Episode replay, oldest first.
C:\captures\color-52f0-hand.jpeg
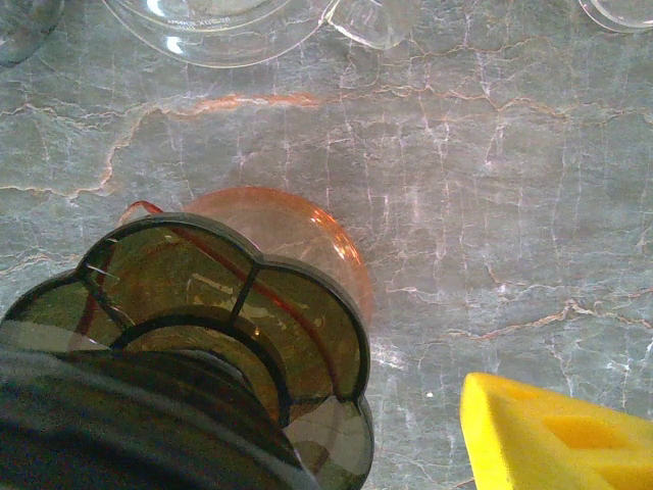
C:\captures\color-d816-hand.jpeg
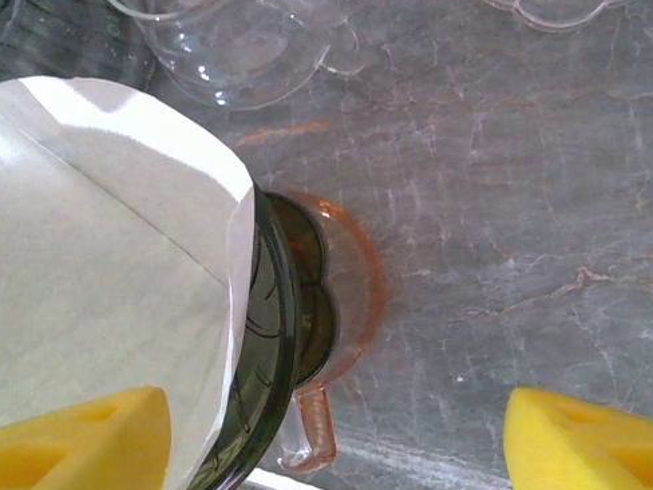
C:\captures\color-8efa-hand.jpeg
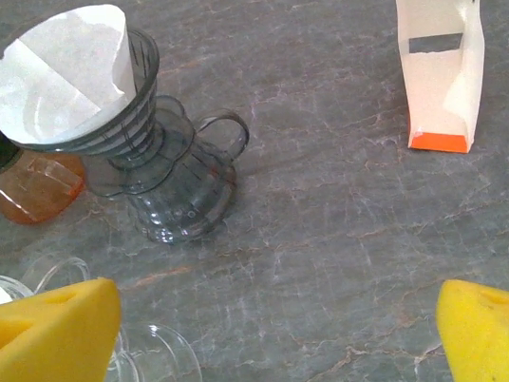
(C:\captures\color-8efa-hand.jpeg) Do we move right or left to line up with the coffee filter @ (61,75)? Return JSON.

{"result": "left"}

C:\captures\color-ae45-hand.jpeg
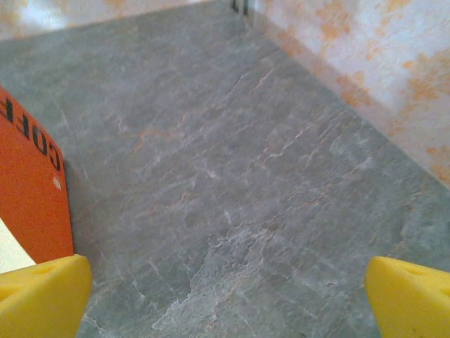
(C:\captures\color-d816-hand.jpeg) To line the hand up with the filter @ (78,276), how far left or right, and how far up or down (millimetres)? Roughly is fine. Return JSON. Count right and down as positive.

{"right_mm": -62, "down_mm": -6}

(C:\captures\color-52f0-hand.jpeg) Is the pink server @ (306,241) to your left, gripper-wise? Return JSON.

{"result": true}

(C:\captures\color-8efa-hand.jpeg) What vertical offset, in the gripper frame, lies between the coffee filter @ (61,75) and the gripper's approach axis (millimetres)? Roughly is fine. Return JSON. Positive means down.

{"down_mm": -22}

